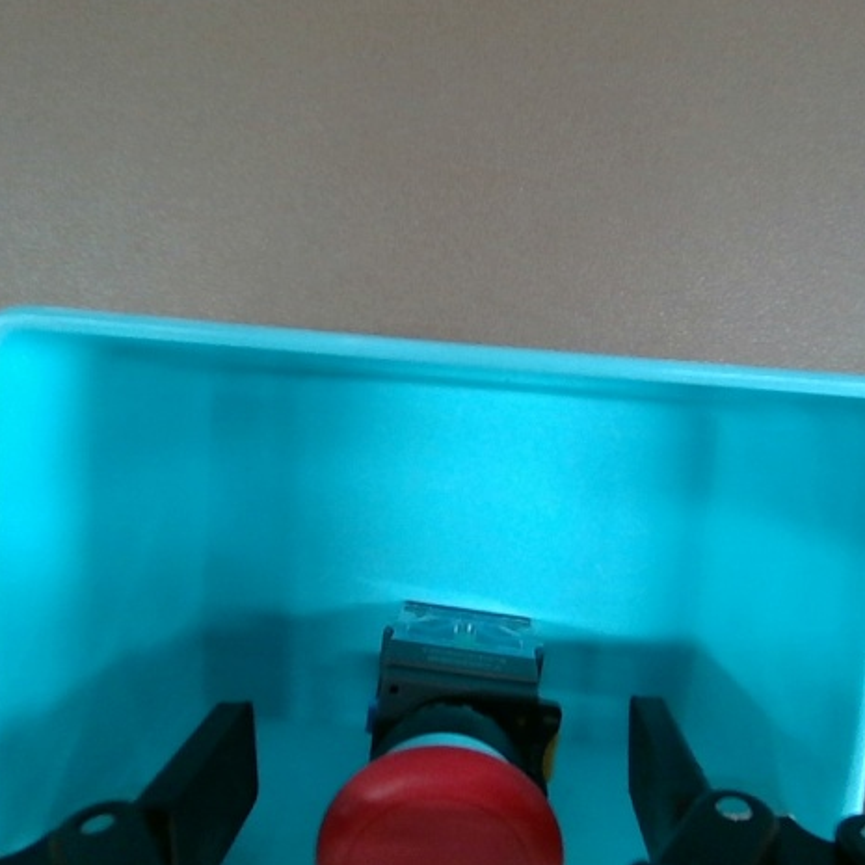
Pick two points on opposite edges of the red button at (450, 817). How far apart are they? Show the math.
Real span ≈ 3.4 cm
Endpoints: (326, 817), (553, 817)
Span in pixels = 553 − 326 = 227 px
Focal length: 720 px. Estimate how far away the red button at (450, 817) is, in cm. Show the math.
Depth = focal length × real span / span in pixels = 720 × 3.4 / 227 = 10.8 cm
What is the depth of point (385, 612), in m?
0.183
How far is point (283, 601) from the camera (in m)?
0.182
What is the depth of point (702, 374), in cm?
10.9
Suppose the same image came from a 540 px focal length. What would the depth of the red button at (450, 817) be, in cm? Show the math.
Depth = focal length × real span / span in pixels = 540 × 3.4 / 227 = 8.1 cm
